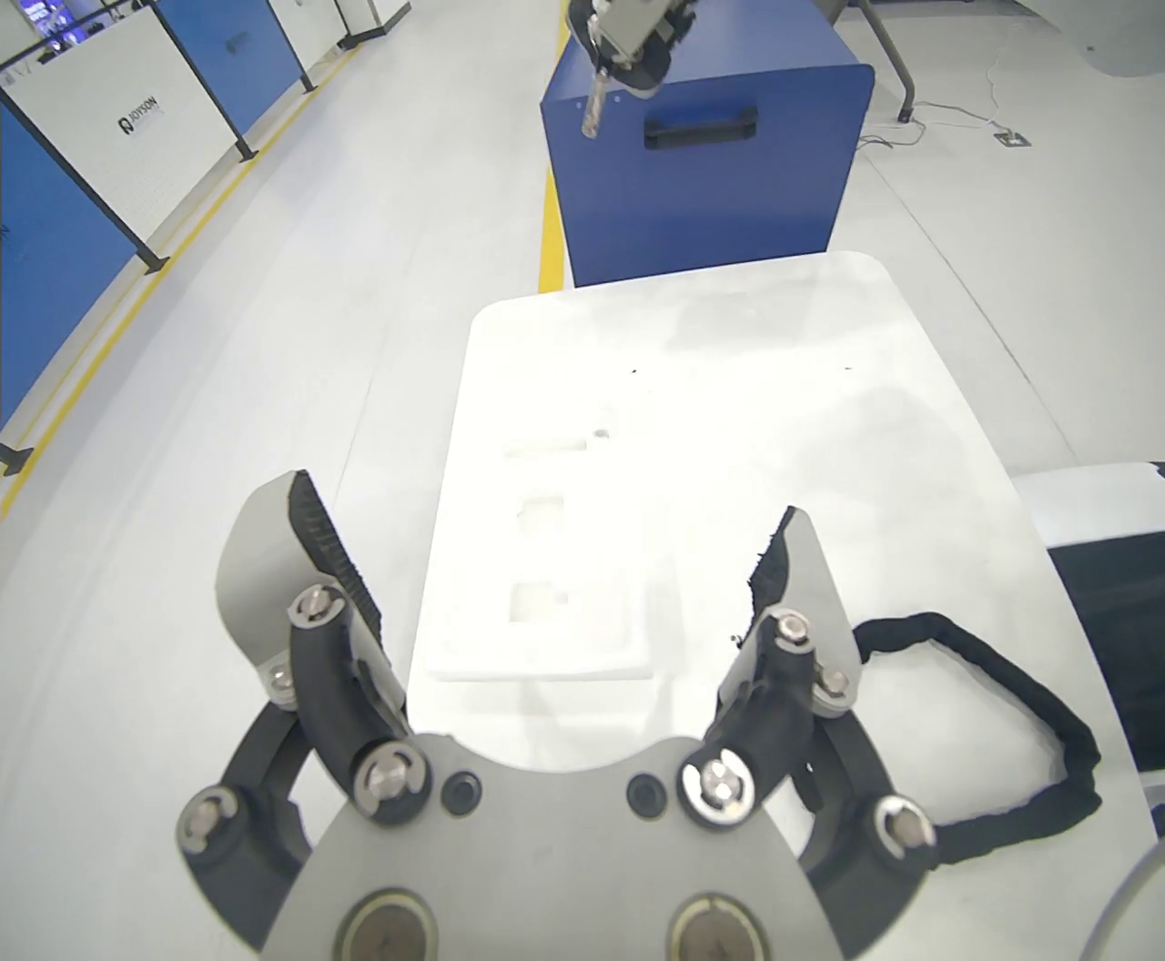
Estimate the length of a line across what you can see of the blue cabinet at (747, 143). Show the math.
Actual size ≈ 40.6 cm
Opposite edges: (547, 143), (857, 143)
Size in pixels = 857 - 547 = 310 px
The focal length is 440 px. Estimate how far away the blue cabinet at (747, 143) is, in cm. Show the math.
Distance from the camera = focal length * actual size / size in pixels = 440 * 40.6 / 310 = 57.6 cm
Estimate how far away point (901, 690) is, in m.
0.334
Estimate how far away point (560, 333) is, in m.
0.635
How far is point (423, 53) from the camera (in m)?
3.750
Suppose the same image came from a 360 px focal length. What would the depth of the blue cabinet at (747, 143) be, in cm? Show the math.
Distance from the camera = focal length * actual size / size in pixels = 360 * 40.6 / 310 = 47.1 cm
